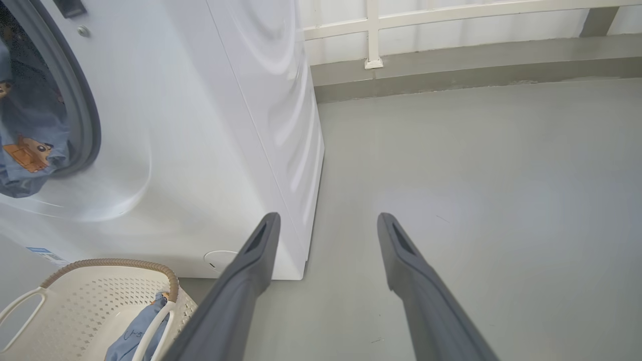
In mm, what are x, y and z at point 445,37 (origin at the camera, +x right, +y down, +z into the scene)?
(474, -544, 934)

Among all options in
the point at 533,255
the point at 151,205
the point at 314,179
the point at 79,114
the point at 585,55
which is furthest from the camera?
the point at 585,55

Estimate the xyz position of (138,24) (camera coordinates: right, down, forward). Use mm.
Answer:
(-131, -111, 169)

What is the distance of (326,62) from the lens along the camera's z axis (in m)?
1.023

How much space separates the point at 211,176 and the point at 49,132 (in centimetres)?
21.4

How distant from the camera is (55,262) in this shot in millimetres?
495

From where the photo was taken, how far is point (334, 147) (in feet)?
2.482

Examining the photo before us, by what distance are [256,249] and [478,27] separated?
117.6 centimetres

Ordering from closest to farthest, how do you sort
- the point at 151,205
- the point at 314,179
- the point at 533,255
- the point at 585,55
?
the point at 151,205
the point at 533,255
the point at 314,179
the point at 585,55

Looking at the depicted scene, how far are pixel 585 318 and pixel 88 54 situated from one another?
2.255 ft

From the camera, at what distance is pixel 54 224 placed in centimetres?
38.5

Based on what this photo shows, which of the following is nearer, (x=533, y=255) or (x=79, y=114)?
(x=79, y=114)

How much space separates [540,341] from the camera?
33.4 cm

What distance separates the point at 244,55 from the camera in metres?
0.255

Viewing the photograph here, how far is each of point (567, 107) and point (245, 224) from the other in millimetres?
951

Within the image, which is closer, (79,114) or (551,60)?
(79,114)

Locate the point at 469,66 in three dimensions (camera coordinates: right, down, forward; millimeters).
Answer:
(514, -391, 847)

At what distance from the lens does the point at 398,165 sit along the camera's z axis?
0.646m

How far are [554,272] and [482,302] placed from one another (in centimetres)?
13.8

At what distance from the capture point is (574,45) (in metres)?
0.844

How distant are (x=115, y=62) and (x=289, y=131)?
22.9 centimetres

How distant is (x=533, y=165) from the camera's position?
0.565 m

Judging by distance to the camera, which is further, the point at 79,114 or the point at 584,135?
the point at 584,135
